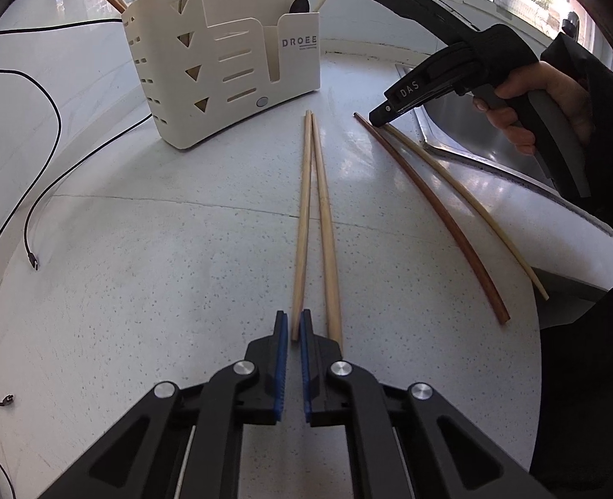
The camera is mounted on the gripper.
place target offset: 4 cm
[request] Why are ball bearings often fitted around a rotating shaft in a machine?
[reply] They reduce friction so the shaft can turn smoothly while being supported.
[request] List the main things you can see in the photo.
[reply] Wooden sticks, cream basket, black gripper, hand holding a black device, cables, counter, metal sink
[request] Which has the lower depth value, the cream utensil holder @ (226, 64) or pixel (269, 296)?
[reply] Pixel (269, 296).
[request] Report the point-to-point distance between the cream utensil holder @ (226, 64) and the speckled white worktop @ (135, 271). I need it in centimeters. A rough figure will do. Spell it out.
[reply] Twenty-one centimetres.
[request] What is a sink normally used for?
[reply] Washing things and draining water
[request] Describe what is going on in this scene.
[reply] A black two-jawed gripper reaches over a pale speckled counter toward a pair of light wooden sticks. On the right, a person's hand holds a black hand-held device near two more sticks, one of them darker. A cream plastic basket with cut-out triangles stands at the back, and there are thin black cables on the left.
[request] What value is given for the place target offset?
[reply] The place target offset is 4 cm.
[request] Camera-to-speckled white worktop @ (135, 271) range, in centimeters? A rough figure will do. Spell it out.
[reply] Fifteen centimetres.
